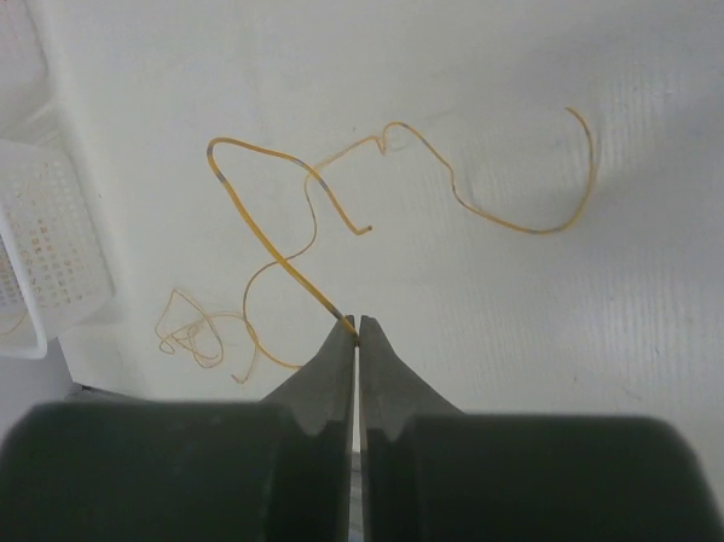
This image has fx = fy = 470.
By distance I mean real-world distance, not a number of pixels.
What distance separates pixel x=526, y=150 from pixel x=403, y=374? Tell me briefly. ~203 mm
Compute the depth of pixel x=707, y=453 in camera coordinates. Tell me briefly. I'd estimate 246 mm.
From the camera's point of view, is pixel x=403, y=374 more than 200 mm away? No.
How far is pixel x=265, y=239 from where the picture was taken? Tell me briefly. Somewhere near 402 mm.
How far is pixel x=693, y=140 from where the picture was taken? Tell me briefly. It's about 214 mm away.
